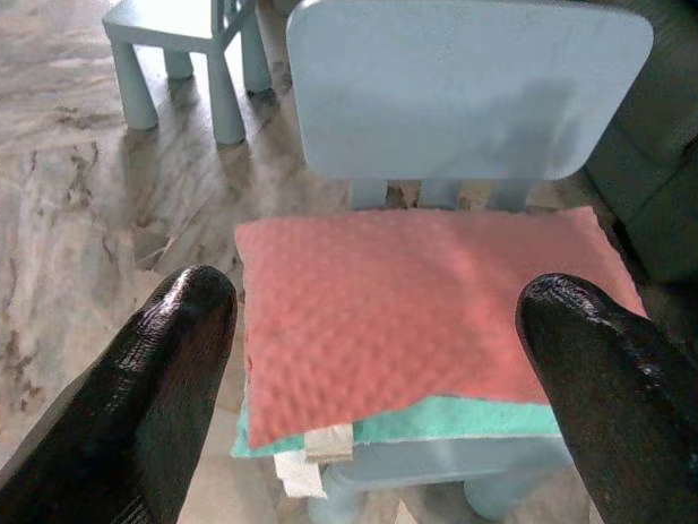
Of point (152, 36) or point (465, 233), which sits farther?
point (152, 36)

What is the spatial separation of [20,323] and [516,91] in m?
0.979

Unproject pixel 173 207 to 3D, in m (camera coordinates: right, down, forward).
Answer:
(-0.423, -0.130, 1.116)

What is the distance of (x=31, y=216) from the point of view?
1.069 meters

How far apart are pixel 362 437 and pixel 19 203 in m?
1.059

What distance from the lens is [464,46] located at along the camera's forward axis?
1.459 ft

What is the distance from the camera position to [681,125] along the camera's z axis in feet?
2.845

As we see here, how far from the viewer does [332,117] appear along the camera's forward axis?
483 millimetres

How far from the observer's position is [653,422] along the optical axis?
0.207 ft

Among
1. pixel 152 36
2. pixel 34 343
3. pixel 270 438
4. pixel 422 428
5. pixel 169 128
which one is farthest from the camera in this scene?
pixel 169 128

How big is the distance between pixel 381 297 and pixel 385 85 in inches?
8.34

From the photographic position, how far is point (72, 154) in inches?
47.27

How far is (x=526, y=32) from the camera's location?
1.444 ft

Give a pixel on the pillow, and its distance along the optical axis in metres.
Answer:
[424,295], 0.455 metres

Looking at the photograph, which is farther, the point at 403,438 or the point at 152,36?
the point at 152,36

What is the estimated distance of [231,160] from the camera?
1230mm

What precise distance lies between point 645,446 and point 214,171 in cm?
122.7

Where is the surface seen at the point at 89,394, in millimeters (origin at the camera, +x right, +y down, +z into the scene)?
(-34, 18, 61)
